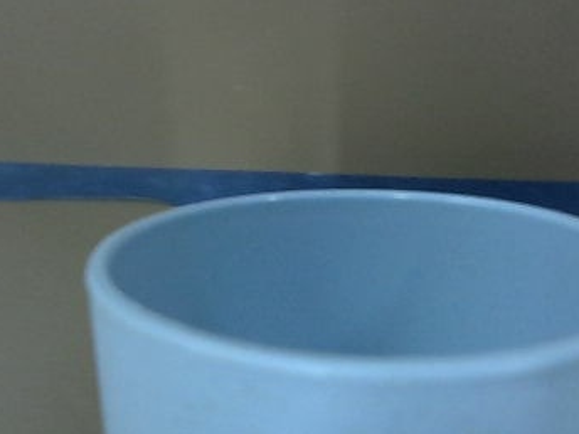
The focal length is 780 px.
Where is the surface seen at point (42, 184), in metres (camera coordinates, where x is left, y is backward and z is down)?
(0.062, -0.196, -0.008)

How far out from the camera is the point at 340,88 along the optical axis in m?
0.21

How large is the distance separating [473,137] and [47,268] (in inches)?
4.58

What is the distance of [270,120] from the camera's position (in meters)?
0.20

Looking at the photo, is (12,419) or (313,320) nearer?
(313,320)

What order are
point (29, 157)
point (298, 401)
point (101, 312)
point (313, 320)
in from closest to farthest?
point (298, 401) < point (101, 312) < point (313, 320) < point (29, 157)

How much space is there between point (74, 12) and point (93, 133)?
31 mm

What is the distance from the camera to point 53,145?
7.73 inches

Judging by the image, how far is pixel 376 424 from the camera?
106 millimetres

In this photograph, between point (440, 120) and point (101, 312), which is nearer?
point (101, 312)

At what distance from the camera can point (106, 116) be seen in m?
0.20

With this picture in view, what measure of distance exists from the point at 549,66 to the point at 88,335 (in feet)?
0.47

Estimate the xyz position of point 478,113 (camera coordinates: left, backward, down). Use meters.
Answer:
(-0.051, -0.211, -0.028)

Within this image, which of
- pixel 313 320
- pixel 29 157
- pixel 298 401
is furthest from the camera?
pixel 29 157

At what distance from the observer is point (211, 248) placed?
0.17 meters

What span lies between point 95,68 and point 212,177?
0.04 meters

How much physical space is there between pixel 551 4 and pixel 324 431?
5.99 inches

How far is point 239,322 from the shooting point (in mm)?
167

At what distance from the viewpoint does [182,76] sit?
0.657 feet

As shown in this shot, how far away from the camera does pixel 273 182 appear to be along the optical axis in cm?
20.4

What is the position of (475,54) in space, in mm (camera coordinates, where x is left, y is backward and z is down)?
(-50, -210, -44)

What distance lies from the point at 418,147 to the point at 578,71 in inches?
1.95

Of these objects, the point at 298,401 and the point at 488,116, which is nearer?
the point at 298,401
